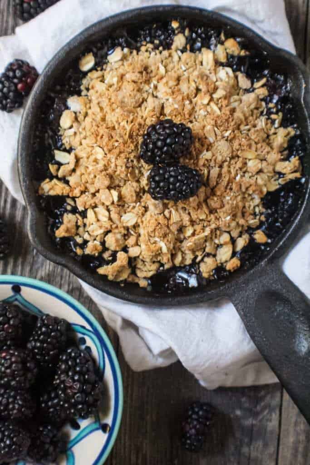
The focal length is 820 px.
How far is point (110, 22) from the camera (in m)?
0.432
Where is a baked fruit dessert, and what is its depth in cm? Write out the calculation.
Position in the image: (169, 156)
Opposite edges: (50, 233), (287, 80)
Size in pixels = √((287 - 50)² + (233 - 80)²) = 282 px
Actual size ≈ 15.0 cm
Distance from the camera = focal length · actual size / size in pixels = 820 · 15.0 / 282 = 43.6 cm
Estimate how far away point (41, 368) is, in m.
0.455
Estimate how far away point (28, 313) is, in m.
0.459
